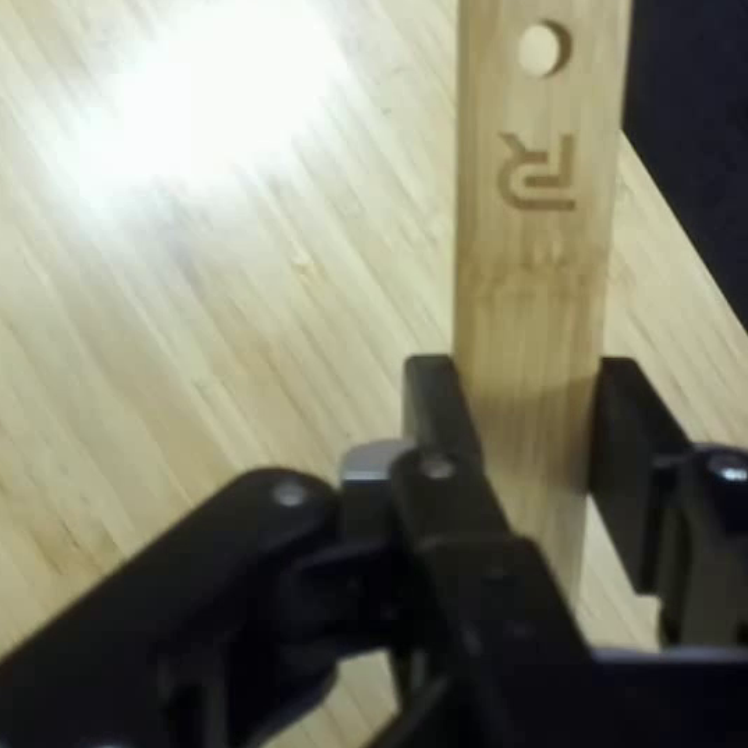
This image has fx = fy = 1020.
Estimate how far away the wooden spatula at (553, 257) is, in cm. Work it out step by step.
True span: about 2.3 cm
Opposite edges: (455, 252), (607, 260)
Apparent span = sqrt((607 - 455)^2 + (260 - 252)^2) = 152 px
Depth = focal length * true span / apparent span = 1020 * 2.3 / 152 = 15.4 cm
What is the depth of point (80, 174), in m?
0.28
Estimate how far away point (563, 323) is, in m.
0.16
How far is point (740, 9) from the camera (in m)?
1.31
